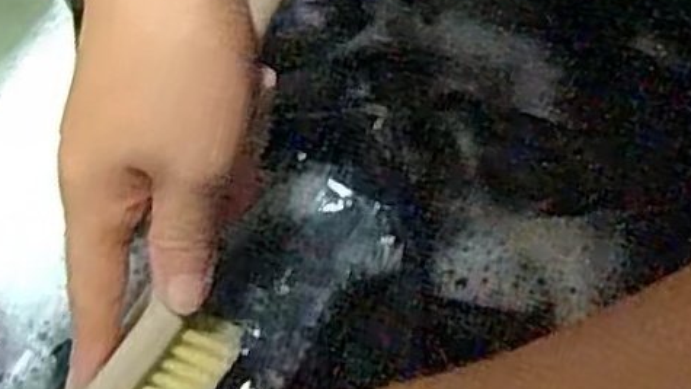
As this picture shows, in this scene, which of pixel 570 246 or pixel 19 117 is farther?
pixel 19 117

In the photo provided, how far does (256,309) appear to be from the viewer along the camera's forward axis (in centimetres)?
33.6

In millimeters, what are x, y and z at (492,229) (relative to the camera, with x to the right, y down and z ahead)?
(53, 13, 335)

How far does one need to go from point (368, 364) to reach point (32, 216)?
0.538 ft

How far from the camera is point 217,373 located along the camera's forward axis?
0.32 meters

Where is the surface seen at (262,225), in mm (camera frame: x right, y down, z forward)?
(-30, 11, 342)

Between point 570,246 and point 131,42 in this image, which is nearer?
point 131,42

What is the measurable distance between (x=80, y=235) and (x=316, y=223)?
0.291ft

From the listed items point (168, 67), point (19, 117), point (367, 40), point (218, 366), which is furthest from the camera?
point (19, 117)

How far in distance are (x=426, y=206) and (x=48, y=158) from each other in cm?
17.1

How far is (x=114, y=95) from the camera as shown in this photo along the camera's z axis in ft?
0.87

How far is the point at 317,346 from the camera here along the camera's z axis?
331 millimetres

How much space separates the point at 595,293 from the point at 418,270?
0.06 meters

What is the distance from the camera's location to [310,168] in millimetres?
343

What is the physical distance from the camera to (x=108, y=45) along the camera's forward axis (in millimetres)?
264

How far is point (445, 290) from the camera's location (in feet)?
1.09

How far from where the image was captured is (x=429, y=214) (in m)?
0.34

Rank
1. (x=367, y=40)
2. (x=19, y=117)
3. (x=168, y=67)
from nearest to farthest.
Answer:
(x=168, y=67) → (x=367, y=40) → (x=19, y=117)

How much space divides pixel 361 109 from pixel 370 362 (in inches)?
3.67

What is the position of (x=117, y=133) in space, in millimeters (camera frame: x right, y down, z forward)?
(-65, -18, 266)

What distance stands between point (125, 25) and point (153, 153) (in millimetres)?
37

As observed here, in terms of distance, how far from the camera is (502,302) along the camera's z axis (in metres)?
0.33
